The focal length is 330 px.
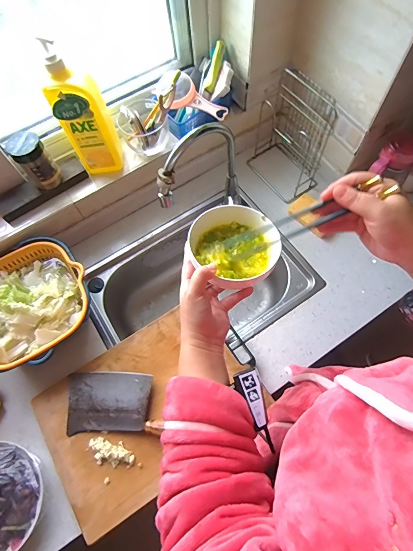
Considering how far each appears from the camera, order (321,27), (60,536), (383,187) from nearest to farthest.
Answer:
1. (383,187)
2. (60,536)
3. (321,27)

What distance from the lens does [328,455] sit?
0.272 m

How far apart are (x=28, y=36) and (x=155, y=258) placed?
705 mm

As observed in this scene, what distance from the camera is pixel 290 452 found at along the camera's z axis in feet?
1.017

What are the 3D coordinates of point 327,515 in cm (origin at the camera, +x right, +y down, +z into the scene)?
(8.1, 16.2, 21.9)

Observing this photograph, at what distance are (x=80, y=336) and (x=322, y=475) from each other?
1.839 feet

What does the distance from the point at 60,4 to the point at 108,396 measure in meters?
1.012

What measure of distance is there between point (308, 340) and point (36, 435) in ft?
1.870

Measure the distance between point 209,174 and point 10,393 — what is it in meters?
0.665

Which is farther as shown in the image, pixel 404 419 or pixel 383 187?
pixel 383 187

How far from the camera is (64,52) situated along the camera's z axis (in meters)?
0.957

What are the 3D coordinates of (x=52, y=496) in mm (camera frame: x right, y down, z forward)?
(-270, 388, 573)

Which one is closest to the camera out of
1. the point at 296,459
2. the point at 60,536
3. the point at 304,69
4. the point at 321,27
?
the point at 296,459

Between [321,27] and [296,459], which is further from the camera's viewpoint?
[321,27]

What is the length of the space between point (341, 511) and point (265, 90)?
82.8 cm

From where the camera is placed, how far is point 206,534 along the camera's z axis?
29.0cm

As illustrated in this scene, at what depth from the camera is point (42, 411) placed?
625 mm

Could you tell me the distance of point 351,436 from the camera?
10.09 inches

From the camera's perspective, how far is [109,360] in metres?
0.662

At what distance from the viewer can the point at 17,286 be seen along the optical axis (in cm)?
63.7

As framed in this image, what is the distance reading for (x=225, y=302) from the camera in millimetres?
476

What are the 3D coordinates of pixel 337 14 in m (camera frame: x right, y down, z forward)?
(0.243, -0.484, 0.603)

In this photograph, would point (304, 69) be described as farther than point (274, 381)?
Yes
